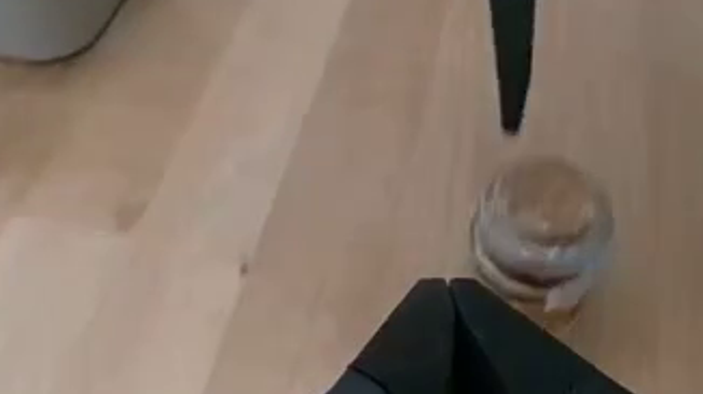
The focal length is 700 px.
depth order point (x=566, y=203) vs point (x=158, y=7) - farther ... point (x=158, y=7)
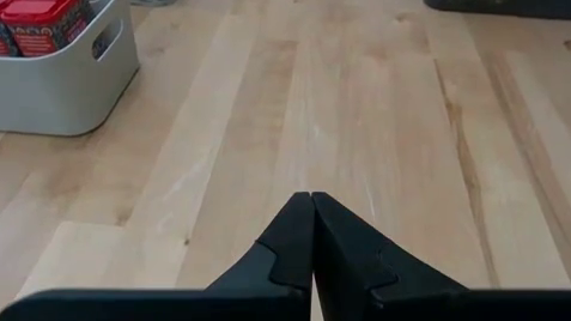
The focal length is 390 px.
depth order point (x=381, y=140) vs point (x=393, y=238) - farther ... point (x=381, y=140)
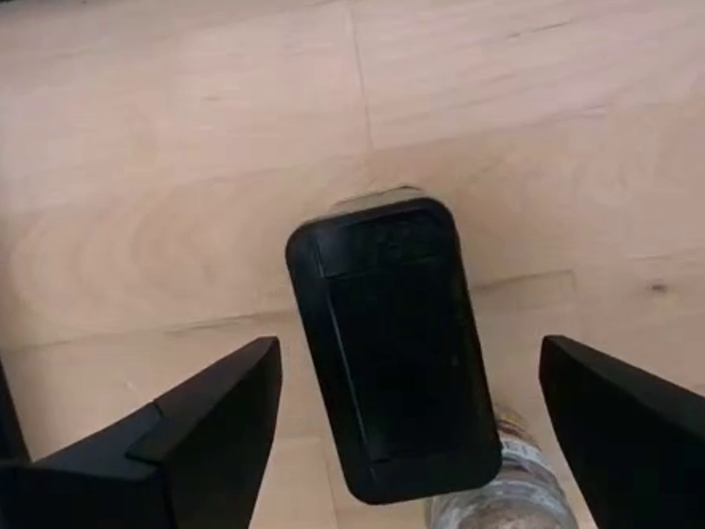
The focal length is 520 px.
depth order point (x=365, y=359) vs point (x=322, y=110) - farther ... point (x=322, y=110)
